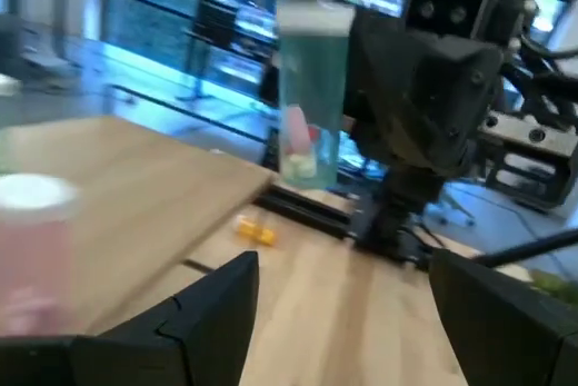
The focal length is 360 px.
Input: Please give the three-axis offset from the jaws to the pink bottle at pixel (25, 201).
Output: Left by 10.9 cm, up by 1.4 cm, forward by 1.9 cm
